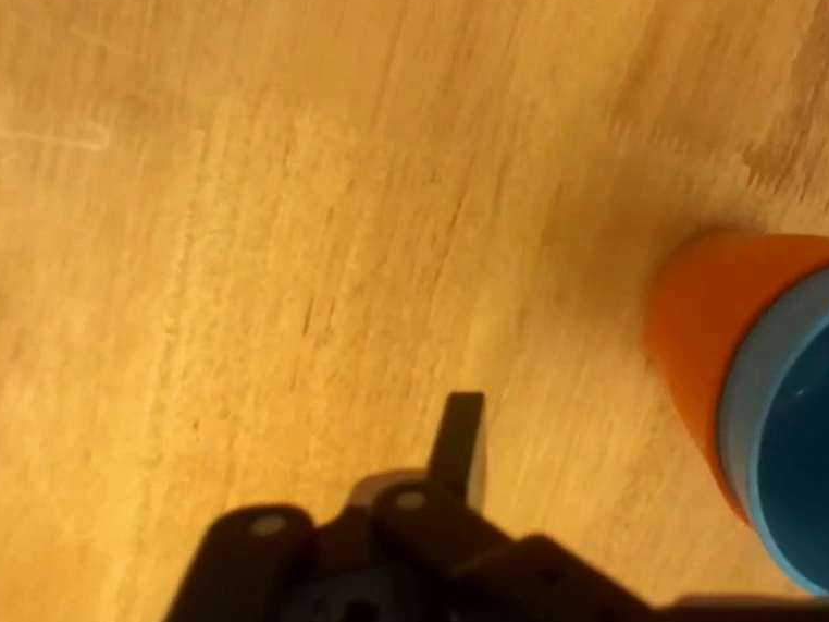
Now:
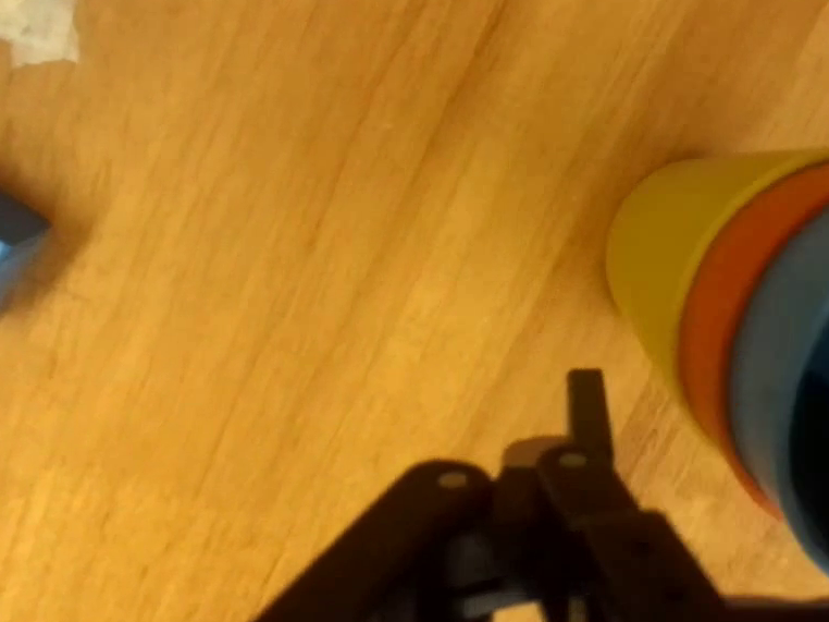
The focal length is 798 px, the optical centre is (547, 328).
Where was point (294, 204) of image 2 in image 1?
out of view
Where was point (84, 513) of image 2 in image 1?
[264, 146]
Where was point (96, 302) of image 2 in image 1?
out of view
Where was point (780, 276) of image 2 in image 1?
moved
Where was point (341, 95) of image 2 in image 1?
out of view
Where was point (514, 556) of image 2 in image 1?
on the gripper
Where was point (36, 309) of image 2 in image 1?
out of view
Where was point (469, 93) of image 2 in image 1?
out of view
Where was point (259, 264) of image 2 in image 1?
out of view
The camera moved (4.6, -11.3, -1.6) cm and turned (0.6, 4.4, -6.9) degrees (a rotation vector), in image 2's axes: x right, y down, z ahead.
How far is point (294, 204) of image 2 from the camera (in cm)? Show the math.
Same point in image 1: out of view, so can't triangulate
Depth by eye ≈ 22.1 cm
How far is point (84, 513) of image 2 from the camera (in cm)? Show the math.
Same point in image 1: (264, 146)
Lens distortion: small
Without the rotation = (264, 146) rotated by (-0.6, -4.4, 6.9) degrees = (218, 112)
Parallax in y = 112 - 513 = -401 px
Pixels from centre = 112 - 328 = -216 px
Depth = (focal length × move down - pixels from centre × move ahead) / parallax = (798 × (-11.3) - (-216) × (-1.6)) / (-401) = (-9017.4 - 345.6) / (-401) = -9363 / (-401) = 23.3 cm
